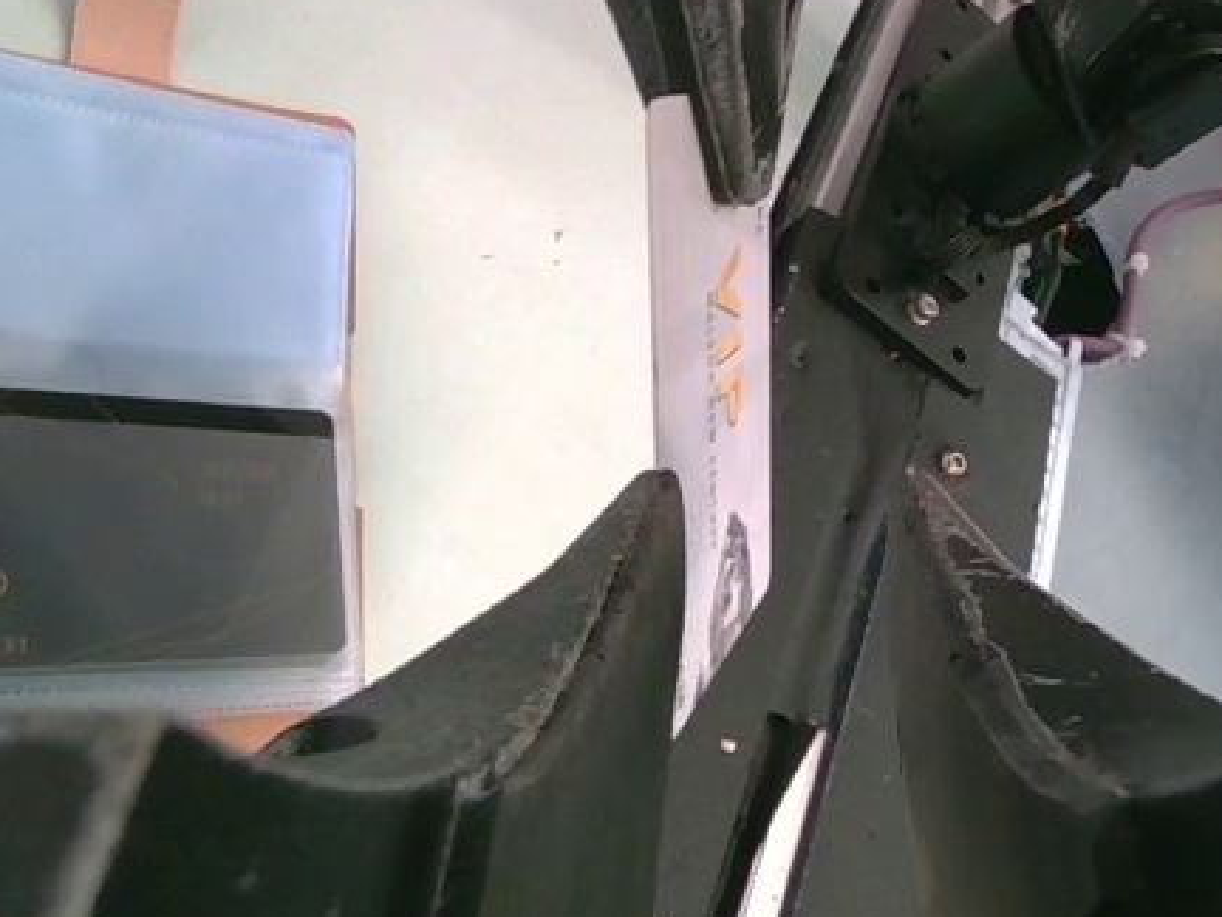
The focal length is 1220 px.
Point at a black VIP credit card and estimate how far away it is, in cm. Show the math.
Pixel: (60, 527)
Opposite edges: (58, 395), (70, 666)
Apparent span = sqrt((70 - 58)**2 + (666 - 395)**2) = 271 px
Actual span ~ 5.2 cm
Depth = focal length * actual span / apparent span = 1220 * 5.2 / 271 = 23.4 cm
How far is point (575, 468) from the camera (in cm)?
31.4
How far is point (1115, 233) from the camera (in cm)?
53.6
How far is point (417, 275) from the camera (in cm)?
30.9
